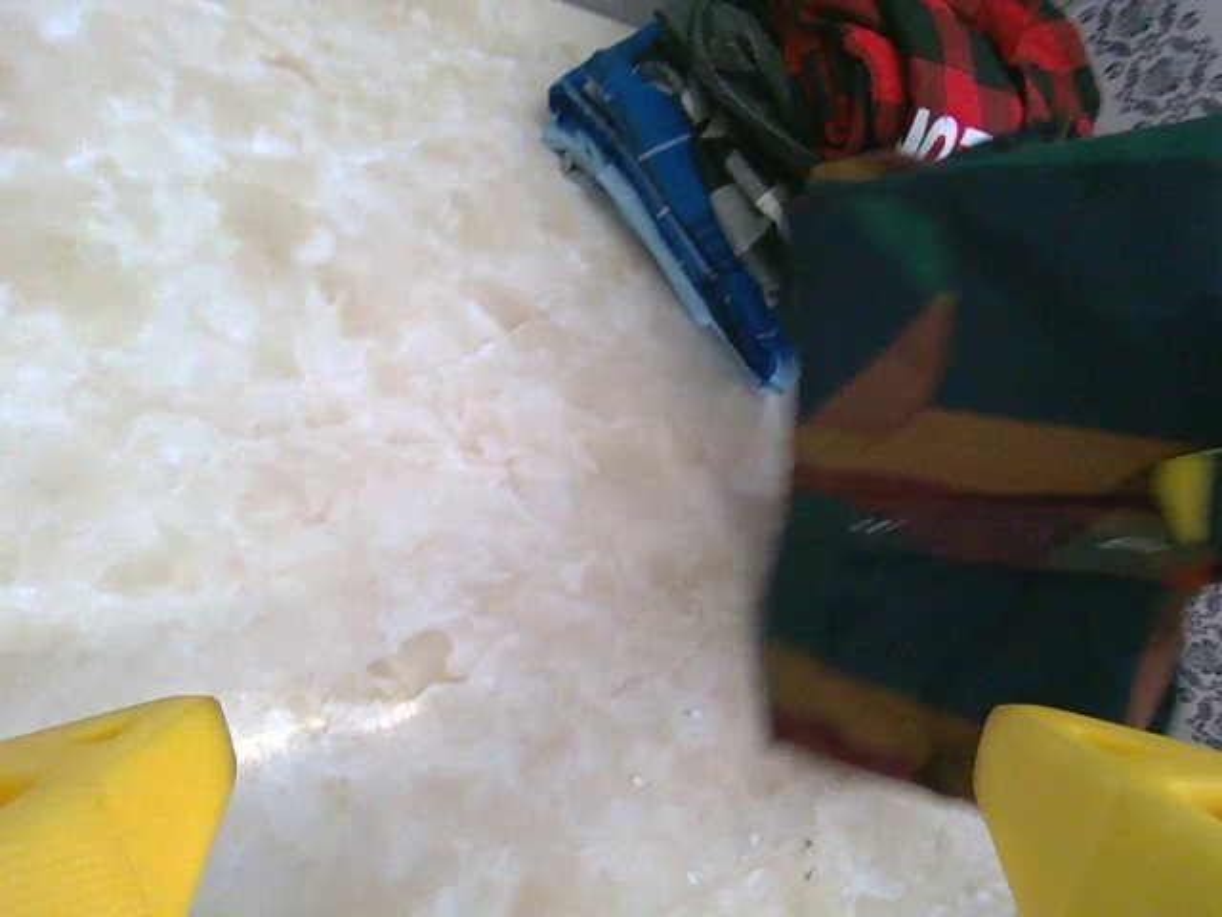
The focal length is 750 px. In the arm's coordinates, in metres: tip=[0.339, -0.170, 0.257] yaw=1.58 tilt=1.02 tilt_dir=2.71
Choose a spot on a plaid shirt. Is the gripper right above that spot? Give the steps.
Plaid shirt: at (927, 77)
Where the gripper would land: (224, 778)
Gap right in the image ≈ 0.223 m
Gap up in the image ≈ 0.323 m
Image right, in the arm's axes = (cos(yaw), sin(yaw)) = (cos(1.58), sin(1.58)) = (-0.009, 1.000)
Image up, in the arm's axes = (-sin(yaw), cos(yaw)) = (-1.000, -0.009)
Move = gap right × image right + gap up × image up = 0.223 × (-0.009, 1.000) + 0.323 × (-1.000, -0.009) = (-0.325, 0.220) m
Target = tip + move = (0.339, -0.170) + (-0.325, 0.220) = (0.014, 0.050) m
Length of the move = √((-0.325)² + 0.220²) = 0.392 m
Lined up (within 0.02 m)? 0.392 ≥ 0.02, so no
